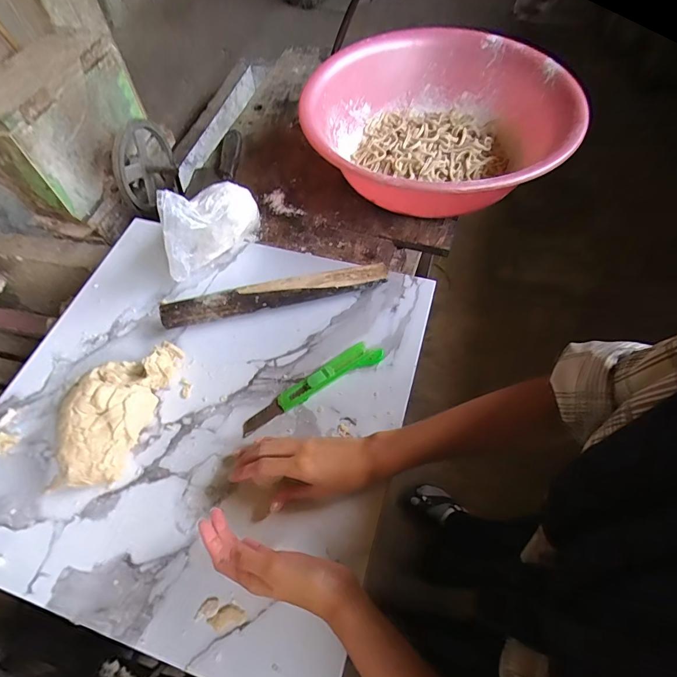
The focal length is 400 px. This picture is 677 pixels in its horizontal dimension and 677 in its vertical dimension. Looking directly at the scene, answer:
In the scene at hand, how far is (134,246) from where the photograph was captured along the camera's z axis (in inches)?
24.72

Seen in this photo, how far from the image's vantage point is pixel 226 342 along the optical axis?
529 mm

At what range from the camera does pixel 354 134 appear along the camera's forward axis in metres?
0.72

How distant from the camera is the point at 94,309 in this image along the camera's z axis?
56.6 cm

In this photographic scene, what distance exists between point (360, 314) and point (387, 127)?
16.15 inches

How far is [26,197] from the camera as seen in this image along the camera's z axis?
86.3cm

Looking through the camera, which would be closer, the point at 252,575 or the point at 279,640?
the point at 252,575

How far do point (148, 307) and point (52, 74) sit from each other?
1.982 ft

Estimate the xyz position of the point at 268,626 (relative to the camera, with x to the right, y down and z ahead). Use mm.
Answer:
(-67, 275, 381)

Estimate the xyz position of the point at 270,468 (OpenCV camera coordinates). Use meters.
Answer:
(-0.069, 0.131, 0.400)

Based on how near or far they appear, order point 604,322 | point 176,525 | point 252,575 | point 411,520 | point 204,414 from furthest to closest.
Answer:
point 604,322 > point 411,520 > point 204,414 > point 176,525 > point 252,575

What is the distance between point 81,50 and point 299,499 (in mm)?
996

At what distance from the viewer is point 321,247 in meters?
0.62

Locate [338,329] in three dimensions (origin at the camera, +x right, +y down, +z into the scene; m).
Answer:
(0.000, -0.012, 0.531)

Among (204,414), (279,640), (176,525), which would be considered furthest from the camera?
(204,414)

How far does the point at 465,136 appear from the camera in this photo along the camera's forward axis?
68.7cm

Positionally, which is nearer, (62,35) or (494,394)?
(494,394)

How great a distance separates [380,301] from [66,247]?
2.646ft

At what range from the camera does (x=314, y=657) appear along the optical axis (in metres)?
0.37

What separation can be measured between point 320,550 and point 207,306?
32.1cm

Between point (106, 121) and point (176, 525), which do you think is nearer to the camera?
point (176, 525)

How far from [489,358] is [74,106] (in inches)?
63.51

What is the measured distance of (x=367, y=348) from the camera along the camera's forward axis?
1.668 feet
